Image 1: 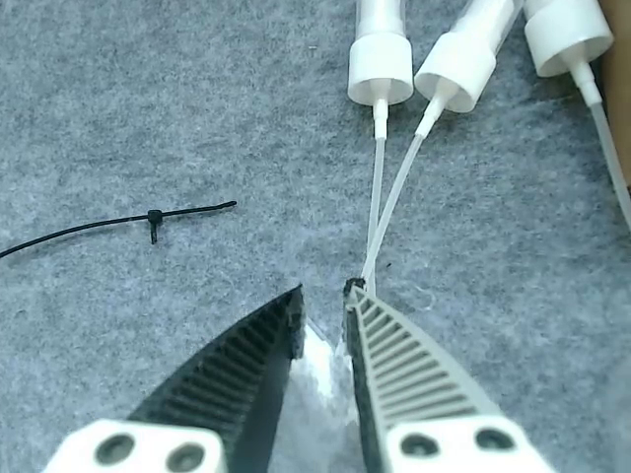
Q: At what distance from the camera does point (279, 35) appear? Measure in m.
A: 0.179 m.
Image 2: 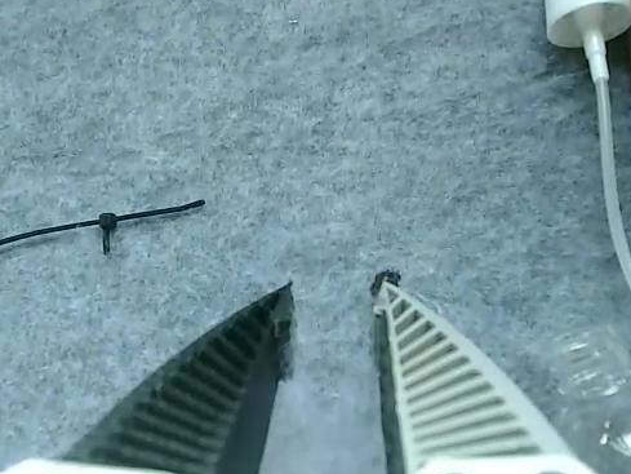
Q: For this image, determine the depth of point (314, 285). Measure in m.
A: 0.182 m.
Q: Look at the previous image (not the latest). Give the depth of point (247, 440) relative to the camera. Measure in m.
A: 0.085 m.
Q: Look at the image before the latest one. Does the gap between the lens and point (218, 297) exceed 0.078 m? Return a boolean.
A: True
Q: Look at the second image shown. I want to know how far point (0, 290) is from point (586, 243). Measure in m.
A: 0.192 m.
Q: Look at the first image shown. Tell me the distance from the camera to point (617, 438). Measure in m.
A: 0.145 m.
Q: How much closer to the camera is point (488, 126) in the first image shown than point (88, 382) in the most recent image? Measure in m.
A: 0.031 m.
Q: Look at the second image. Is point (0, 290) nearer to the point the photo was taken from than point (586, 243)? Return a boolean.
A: False
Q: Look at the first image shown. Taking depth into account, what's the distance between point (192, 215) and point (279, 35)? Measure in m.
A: 0.080 m.
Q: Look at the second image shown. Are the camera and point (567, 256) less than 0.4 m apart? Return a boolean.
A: True
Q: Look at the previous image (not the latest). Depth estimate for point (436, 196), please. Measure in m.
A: 0.162 m.
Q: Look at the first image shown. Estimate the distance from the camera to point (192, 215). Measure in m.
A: 0.180 m.
